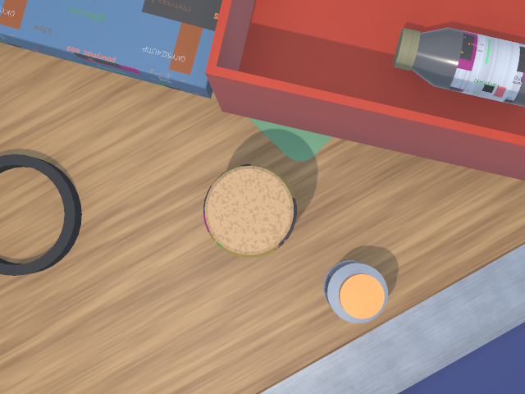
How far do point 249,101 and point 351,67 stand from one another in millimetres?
125

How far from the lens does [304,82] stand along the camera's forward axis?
69.9 centimetres

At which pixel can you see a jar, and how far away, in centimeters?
(249,211), 56.2 centimeters

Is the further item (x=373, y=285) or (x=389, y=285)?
(x=389, y=285)

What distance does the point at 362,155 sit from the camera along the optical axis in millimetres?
700

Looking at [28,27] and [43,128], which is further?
[43,128]

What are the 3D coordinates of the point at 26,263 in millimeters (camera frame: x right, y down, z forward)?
(-179, 51, 677)

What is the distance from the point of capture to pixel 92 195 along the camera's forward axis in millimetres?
702

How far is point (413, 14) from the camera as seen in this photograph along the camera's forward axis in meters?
0.70

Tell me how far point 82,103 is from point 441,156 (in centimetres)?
28.2

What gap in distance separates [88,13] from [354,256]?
0.27 metres

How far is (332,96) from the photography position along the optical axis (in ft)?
1.74

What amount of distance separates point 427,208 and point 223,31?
24.9 cm

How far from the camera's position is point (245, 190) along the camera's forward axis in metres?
0.56

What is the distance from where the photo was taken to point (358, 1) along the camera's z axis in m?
0.70

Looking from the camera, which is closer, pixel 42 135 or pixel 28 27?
pixel 28 27

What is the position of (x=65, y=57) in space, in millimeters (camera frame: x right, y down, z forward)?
(-153, -108, 693)

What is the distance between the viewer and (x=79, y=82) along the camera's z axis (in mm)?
706
